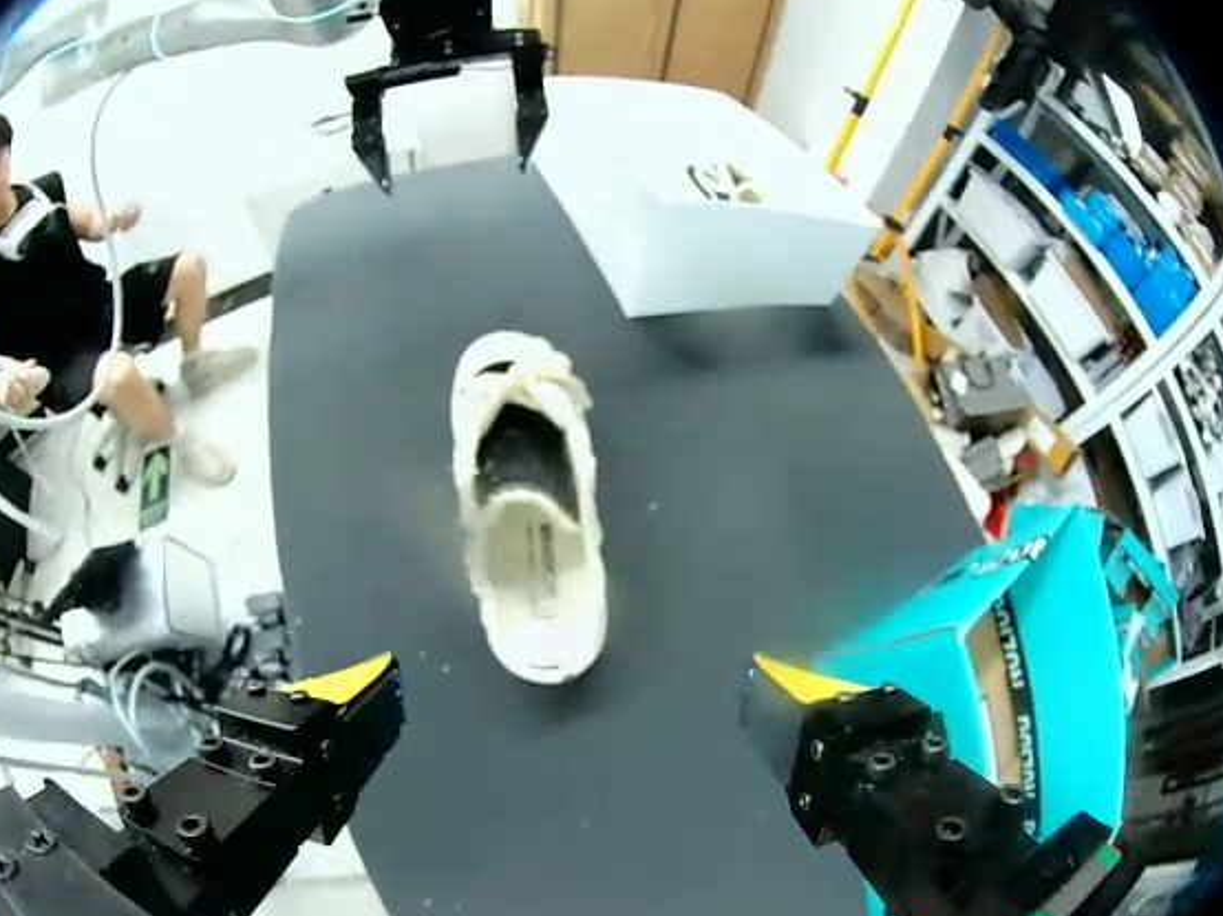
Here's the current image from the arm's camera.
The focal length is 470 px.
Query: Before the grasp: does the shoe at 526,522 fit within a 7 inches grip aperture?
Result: yes
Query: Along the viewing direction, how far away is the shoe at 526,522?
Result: Around 30.7 centimetres.
